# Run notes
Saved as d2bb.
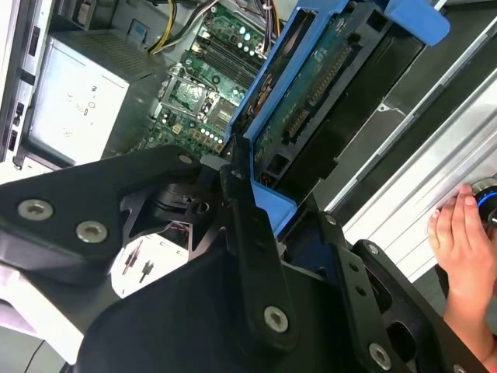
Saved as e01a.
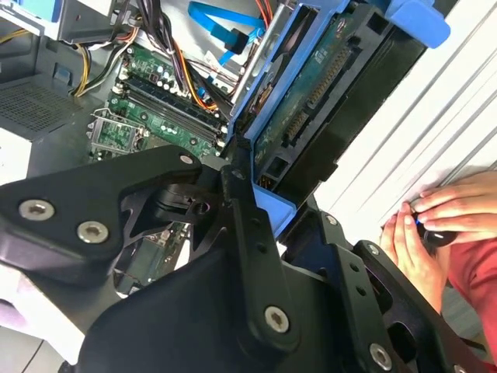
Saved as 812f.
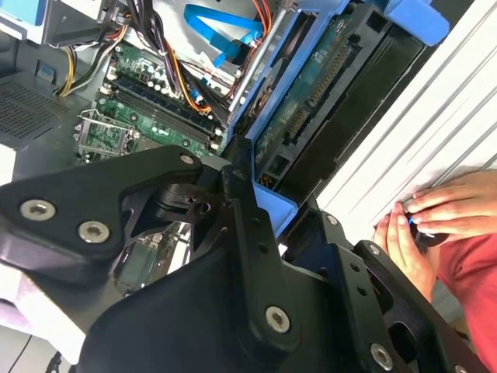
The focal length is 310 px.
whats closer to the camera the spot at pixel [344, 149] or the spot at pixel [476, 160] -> The spot at pixel [344, 149]
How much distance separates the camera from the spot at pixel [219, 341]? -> 0.064 m
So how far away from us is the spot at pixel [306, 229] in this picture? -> 0.133 m
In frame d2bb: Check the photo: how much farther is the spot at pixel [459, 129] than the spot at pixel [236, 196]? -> 0.335 m
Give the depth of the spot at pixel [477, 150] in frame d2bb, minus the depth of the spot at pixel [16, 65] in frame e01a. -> 0.071 m
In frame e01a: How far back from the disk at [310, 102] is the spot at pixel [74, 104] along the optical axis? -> 0.272 m
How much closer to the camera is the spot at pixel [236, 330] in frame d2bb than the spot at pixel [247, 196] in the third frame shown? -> 0.041 m
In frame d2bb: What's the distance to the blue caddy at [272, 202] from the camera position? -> 0.122 m
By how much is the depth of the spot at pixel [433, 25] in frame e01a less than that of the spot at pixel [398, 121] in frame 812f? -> 0.320 m
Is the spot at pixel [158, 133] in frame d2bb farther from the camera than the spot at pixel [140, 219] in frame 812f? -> Yes
